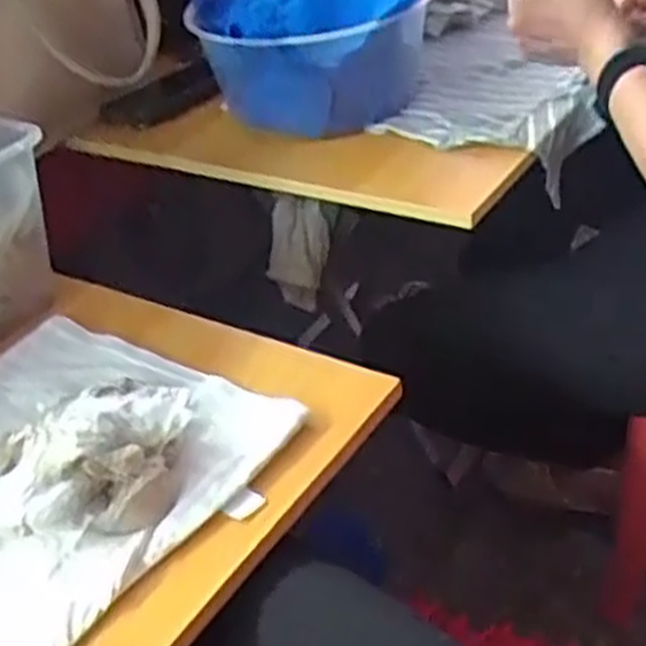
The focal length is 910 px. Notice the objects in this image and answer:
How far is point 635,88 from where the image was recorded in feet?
2.28

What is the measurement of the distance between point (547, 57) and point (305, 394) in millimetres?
399

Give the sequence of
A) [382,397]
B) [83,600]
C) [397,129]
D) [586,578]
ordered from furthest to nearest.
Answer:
[586,578], [397,129], [382,397], [83,600]

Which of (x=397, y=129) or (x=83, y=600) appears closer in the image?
(x=83, y=600)

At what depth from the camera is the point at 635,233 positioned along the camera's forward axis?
880mm

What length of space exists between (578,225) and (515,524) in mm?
394

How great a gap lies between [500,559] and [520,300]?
0.32 meters

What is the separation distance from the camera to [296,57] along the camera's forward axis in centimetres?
79.7

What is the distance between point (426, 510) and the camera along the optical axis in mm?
1106

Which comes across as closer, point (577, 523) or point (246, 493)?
point (246, 493)

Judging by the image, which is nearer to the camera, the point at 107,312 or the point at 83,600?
the point at 83,600

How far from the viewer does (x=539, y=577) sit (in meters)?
1.07

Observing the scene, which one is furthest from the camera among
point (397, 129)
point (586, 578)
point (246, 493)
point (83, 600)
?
point (586, 578)

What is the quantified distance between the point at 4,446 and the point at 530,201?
0.55 m

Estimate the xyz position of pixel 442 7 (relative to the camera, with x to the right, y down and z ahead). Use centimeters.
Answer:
(13.3, -35.0, 101.0)

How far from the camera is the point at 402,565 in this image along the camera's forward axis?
1.09 metres

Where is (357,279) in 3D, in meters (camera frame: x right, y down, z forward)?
(0.040, -0.050, 1.053)

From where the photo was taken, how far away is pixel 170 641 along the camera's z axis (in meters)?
0.48

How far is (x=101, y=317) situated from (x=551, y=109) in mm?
438

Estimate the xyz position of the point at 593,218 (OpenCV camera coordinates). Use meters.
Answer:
(0.266, -0.102, 0.880)

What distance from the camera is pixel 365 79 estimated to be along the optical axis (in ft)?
2.67

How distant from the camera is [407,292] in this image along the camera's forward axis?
1.04 meters

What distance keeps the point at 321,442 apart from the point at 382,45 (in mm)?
380
